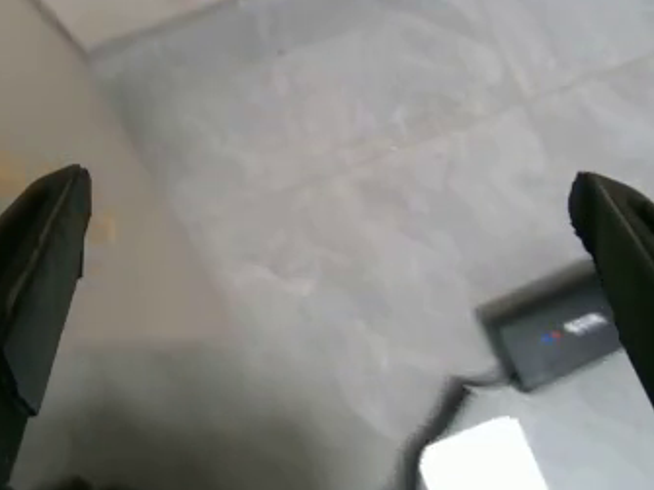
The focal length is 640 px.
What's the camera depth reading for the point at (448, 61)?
853 mm
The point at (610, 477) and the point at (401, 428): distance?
247 mm
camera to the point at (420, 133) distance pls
839 mm
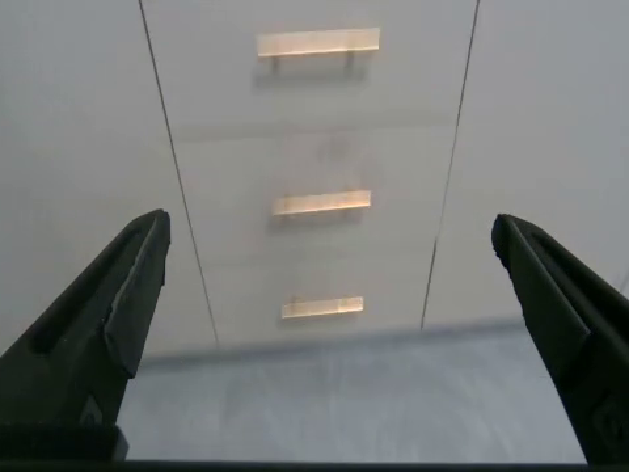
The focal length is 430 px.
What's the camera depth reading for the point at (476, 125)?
646 mm
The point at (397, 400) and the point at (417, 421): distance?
53 mm
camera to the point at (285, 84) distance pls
569 mm
